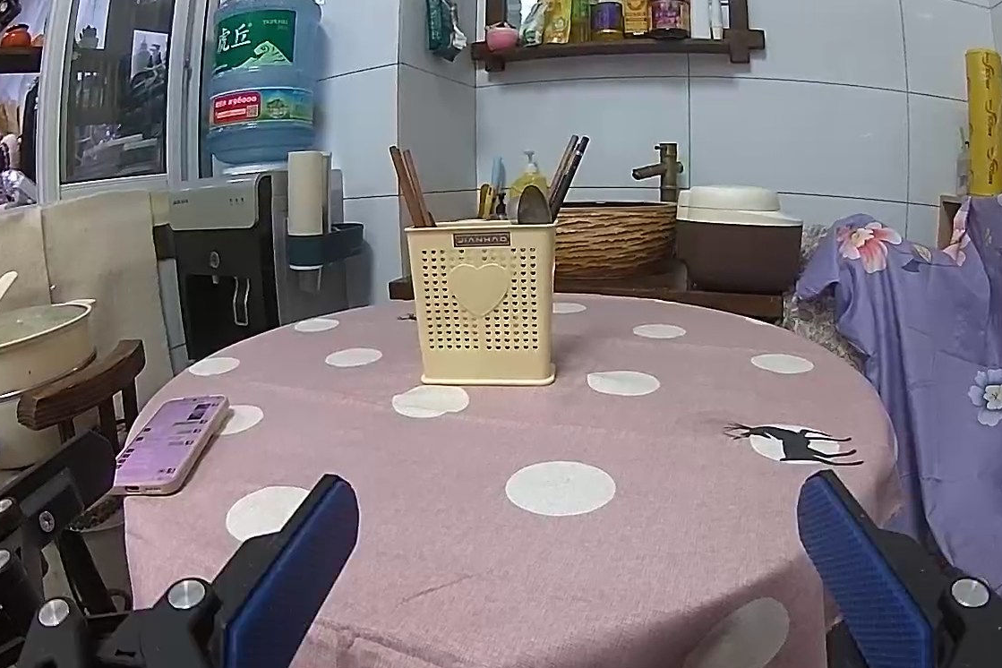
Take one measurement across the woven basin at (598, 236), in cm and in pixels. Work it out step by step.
Physical size ≈ 14.0 cm
Edges: (616, 202), (616, 274)
Size in pixels = 274 - 202 = 72 px
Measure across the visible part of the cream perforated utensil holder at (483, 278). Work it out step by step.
Physical size ≈ 13.2 cm
Edges: (415, 302), (552, 302)
Size in pixels = 552 - 415 = 137 px
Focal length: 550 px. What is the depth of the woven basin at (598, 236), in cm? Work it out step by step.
Distance = focal length * physical size / size in pixels = 550 * 14.0 / 72 = 106.9 cm
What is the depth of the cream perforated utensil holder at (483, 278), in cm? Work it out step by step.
Distance = focal length * physical size / size in pixels = 550 * 13.2 / 137 = 53.0 cm
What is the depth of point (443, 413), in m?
0.464
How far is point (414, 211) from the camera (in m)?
0.526
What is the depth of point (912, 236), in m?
1.259
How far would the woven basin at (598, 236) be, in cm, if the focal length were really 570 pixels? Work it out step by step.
Distance = focal length * physical size / size in pixels = 570 * 14.0 / 72 = 110.8 cm
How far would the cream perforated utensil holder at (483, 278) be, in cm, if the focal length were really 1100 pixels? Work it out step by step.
Distance = focal length * physical size / size in pixels = 1100 * 13.2 / 137 = 106.0 cm
